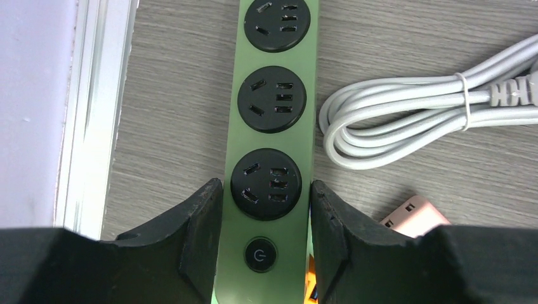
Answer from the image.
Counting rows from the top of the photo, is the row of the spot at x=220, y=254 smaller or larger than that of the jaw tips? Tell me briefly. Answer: The row number is larger for the spot at x=220, y=254.
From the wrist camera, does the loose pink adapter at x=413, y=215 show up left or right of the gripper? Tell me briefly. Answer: For alignment with the loose pink adapter at x=413, y=215, the direction of travel is right.
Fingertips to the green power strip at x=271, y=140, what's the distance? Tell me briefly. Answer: Measured from the fingertips, the green power strip at x=271, y=140 is 2.8 cm away.
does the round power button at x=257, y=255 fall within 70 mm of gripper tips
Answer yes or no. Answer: Yes
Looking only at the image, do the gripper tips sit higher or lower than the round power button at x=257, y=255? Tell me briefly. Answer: The gripper tips are higher in the image.
